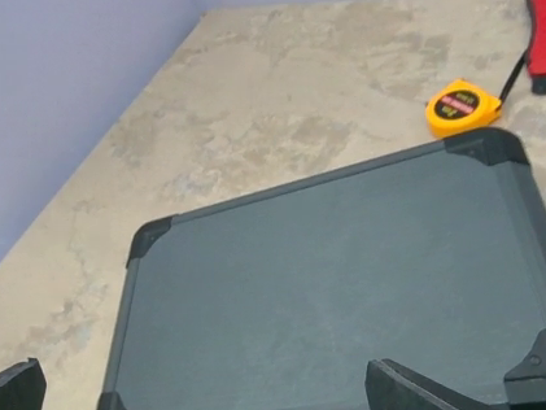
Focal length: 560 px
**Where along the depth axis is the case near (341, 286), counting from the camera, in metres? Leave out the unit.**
0.374

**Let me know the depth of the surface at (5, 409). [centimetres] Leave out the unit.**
10.9

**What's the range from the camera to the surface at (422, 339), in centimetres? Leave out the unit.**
33.1

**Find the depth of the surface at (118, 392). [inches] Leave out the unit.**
15.3

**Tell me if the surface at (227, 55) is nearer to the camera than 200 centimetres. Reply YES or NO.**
YES.

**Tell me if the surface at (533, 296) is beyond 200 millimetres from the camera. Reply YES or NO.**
YES.

